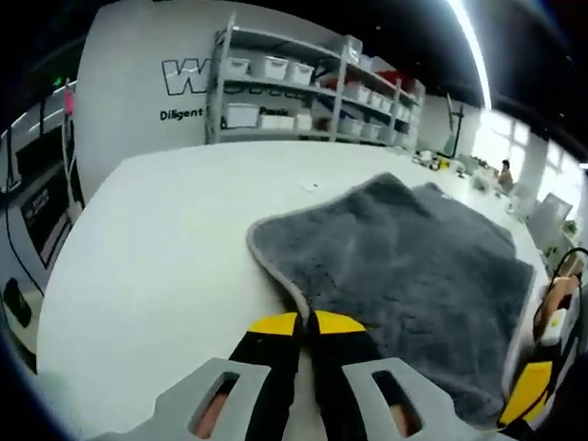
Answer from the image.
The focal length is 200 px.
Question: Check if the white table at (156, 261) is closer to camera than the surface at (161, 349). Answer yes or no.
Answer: no

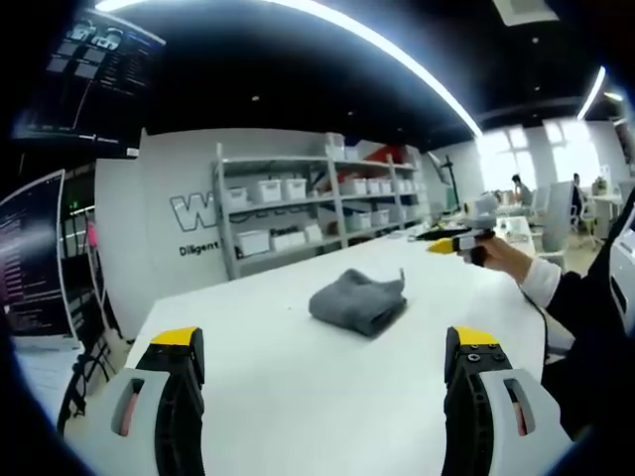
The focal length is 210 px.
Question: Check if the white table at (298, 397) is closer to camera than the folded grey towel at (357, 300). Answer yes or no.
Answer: yes

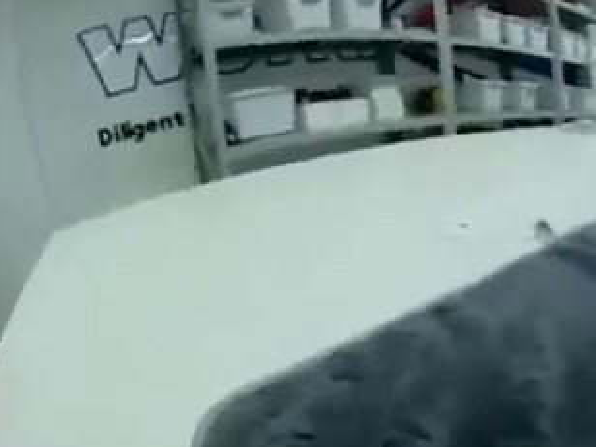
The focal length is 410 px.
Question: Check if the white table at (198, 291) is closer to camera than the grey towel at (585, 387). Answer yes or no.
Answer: no

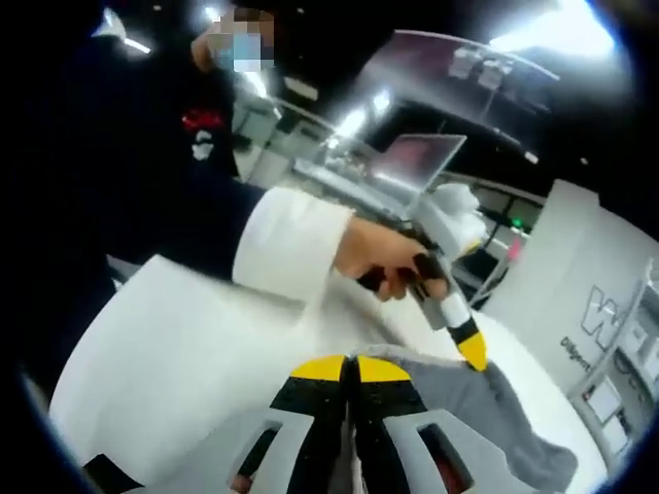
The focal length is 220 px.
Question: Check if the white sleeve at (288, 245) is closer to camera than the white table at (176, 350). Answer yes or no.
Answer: no

